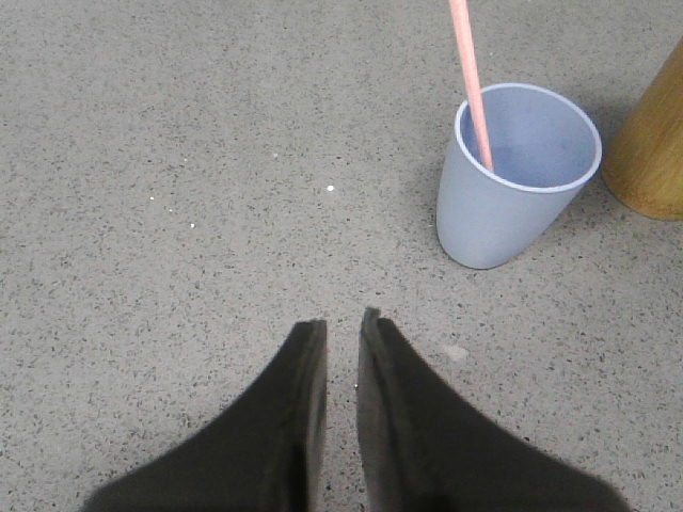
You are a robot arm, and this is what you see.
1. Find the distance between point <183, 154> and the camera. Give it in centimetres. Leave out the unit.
39.7
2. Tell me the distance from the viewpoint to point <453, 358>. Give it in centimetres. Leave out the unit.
32.0
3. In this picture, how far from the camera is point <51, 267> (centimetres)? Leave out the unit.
34.0
